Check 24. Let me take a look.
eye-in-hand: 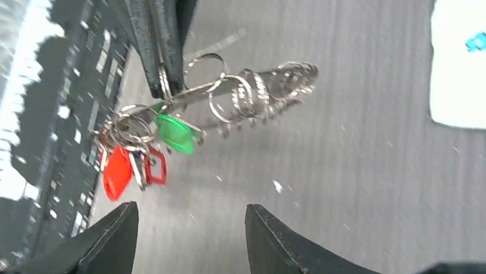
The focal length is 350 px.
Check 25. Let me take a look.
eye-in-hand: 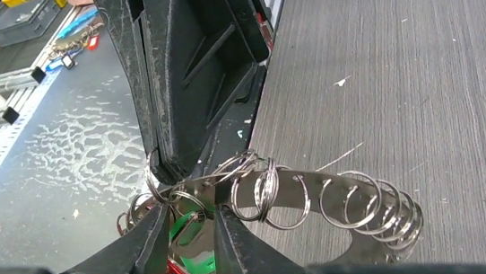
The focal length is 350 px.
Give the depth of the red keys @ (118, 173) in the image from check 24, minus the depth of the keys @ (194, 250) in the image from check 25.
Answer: 5.1 cm
